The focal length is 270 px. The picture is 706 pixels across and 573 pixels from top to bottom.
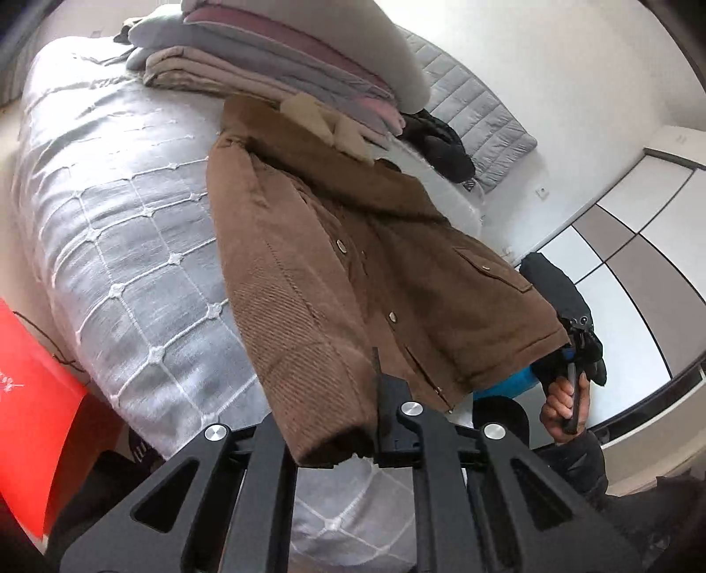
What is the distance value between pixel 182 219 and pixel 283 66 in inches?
22.34

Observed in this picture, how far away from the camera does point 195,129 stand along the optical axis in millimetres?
356

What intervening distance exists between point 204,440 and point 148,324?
17.1cm

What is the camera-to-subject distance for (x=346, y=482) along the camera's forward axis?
195mm

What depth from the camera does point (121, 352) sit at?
0.157 metres

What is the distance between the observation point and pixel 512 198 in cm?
177.1

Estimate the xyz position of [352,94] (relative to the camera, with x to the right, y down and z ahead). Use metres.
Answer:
(0.006, -0.606, 0.692)

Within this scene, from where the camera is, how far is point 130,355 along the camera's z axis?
0.160 meters

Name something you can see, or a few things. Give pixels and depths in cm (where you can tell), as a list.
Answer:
- wardrobe (626,247)
- black garment (441,140): 120.0 cm
- grey quilted bedspread (124,247): 19.4 cm
- brown corduroy jacket (361,264)
- red box (30,396)

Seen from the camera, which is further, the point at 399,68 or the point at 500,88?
the point at 500,88

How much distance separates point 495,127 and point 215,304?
206.0 centimetres

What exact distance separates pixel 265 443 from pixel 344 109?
881 mm

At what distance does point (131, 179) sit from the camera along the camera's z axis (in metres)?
0.234

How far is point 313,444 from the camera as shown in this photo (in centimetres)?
6.5

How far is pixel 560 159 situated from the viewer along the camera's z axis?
1426 millimetres

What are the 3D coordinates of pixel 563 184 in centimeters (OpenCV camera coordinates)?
(165.1, -80.8, 151.2)

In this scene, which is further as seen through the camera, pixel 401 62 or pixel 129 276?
pixel 401 62

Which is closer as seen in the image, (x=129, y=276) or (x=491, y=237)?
(x=129, y=276)
